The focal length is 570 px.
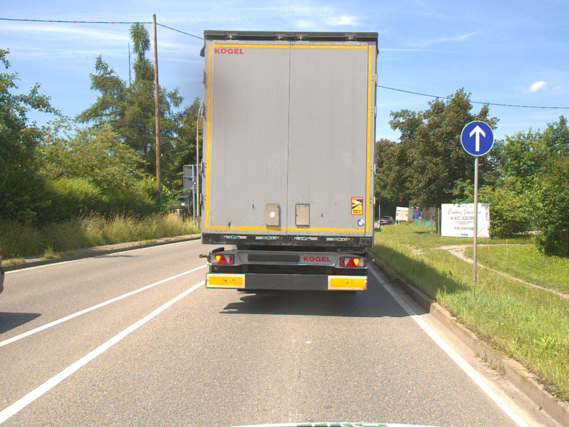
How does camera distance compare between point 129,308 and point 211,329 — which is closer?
point 211,329

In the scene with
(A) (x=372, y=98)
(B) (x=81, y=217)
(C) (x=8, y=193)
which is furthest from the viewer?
(B) (x=81, y=217)

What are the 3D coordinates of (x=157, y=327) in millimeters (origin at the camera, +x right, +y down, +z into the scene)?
(-1671, 1423, 7655)

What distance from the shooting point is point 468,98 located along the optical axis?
117ft

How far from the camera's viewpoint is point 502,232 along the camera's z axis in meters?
29.6

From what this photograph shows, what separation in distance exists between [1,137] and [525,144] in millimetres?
60833

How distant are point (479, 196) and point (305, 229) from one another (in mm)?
29835

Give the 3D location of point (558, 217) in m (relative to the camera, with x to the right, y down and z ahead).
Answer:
(9.08, 0.12, 18.64)

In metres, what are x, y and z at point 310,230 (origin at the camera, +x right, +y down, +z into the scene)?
(0.39, 0.24, 8.31)

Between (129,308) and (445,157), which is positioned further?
(445,157)

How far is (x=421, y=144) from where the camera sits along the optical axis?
39.1 meters

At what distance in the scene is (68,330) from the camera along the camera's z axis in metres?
7.38

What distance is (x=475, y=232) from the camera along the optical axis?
3031cm

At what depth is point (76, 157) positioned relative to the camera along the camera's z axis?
84.9 ft

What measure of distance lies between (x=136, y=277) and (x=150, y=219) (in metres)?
17.5

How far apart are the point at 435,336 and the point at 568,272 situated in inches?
403

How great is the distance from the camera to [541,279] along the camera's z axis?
14673mm

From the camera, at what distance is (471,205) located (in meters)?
30.6

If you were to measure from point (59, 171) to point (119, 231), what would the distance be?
3851 mm

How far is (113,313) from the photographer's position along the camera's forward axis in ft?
27.8

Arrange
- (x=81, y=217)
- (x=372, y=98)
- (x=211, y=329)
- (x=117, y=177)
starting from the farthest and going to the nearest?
(x=117, y=177), (x=81, y=217), (x=372, y=98), (x=211, y=329)

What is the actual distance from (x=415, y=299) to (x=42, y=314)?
20.0ft
